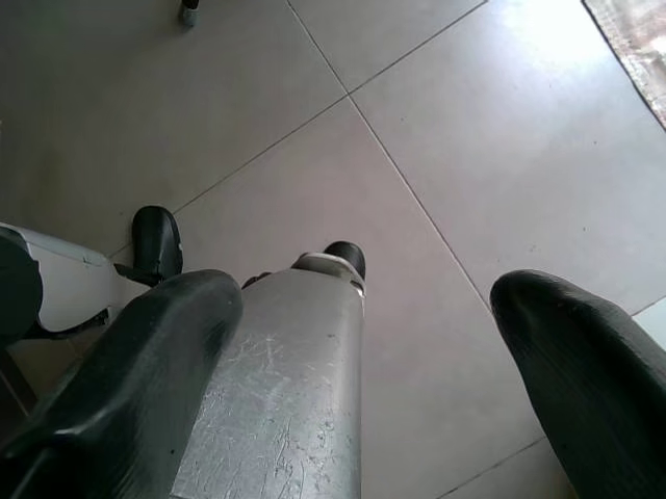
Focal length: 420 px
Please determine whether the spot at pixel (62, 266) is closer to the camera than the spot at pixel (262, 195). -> yes
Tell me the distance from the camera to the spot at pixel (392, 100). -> 61.6 centimeters
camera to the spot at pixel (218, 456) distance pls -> 9.2 centimeters
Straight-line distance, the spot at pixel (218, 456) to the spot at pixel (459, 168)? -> 58.7 centimeters
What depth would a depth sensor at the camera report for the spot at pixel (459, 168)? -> 61.6 centimeters
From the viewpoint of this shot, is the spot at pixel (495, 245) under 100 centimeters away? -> yes
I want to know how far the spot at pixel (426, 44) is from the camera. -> 60.8 centimeters
